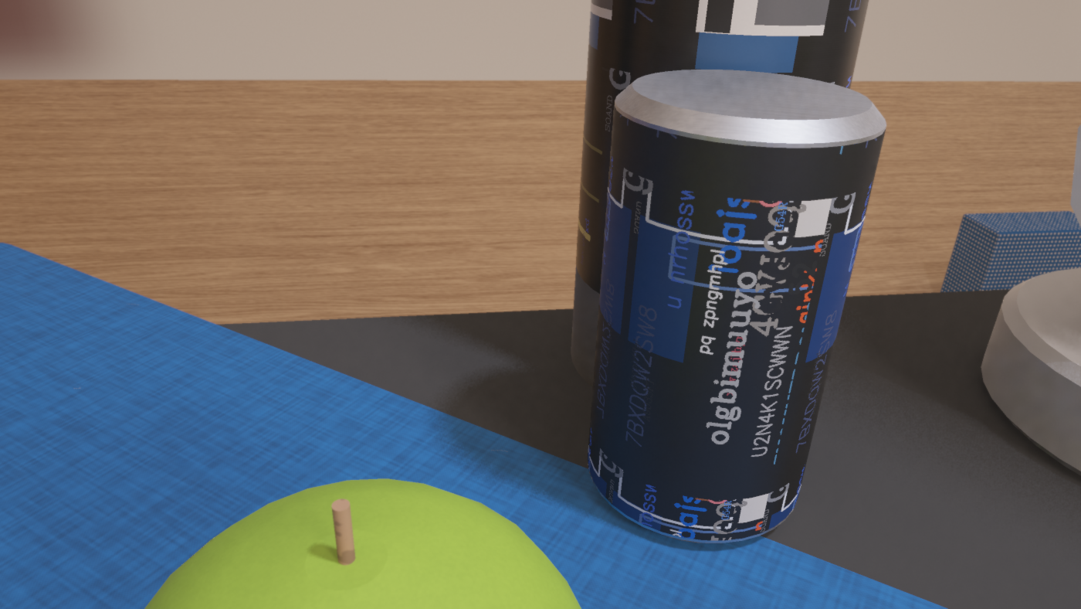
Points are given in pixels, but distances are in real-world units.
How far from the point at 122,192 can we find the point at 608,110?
2780 mm

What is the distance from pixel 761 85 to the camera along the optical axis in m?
0.200

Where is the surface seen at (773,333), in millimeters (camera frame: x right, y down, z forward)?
(56, 7, 187)

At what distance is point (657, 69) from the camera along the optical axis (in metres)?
0.231

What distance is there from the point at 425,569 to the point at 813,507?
164 mm

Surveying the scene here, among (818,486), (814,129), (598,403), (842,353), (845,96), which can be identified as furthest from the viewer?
(842,353)

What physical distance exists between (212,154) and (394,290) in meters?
1.459

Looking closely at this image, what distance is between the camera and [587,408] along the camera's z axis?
28.3 centimetres

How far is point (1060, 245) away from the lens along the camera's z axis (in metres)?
1.873

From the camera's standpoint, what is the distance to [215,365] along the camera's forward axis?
0.979ft

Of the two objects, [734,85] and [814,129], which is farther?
[734,85]

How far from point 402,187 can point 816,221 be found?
105.01 inches

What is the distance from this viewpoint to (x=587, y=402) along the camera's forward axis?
11.29 inches

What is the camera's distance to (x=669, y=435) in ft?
0.671

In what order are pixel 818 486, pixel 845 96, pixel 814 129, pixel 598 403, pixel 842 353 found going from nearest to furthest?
pixel 814 129 → pixel 845 96 → pixel 598 403 → pixel 818 486 → pixel 842 353

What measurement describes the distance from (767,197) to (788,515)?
106 millimetres

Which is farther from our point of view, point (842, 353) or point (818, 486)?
point (842, 353)

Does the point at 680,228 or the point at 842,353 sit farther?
the point at 842,353

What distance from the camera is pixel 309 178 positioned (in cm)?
281.2

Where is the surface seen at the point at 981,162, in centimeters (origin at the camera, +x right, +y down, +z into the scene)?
(187.4, -60.2, 328.3)

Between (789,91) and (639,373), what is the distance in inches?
3.18

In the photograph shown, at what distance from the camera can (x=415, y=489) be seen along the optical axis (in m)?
0.134

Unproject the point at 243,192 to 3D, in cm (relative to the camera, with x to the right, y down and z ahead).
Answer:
(-102.0, -38.6, 265.7)
